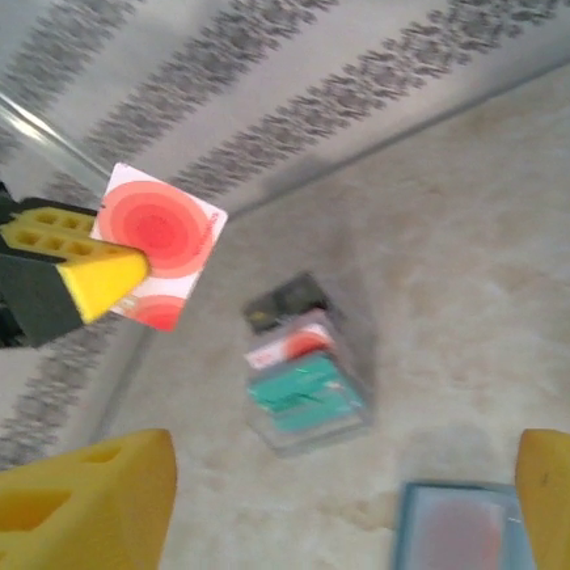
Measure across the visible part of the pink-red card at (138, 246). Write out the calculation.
Physical size: about 5.3 cm
Opposite edges: (94, 226), (199, 275)
Size in pixels = sqrt((199 - 94)^2 + (275 - 226)^2) = 116 px
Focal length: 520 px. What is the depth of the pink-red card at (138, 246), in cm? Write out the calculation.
Depth = focal length * physical size / size in pixels = 520 * 5.3 / 116 = 23.8 cm
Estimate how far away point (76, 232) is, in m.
0.248
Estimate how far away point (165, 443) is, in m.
0.089
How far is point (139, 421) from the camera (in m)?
0.674
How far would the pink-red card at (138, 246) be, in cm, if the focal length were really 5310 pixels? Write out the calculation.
Depth = focal length * physical size / size in pixels = 5310 * 5.3 / 116 = 242.6 cm
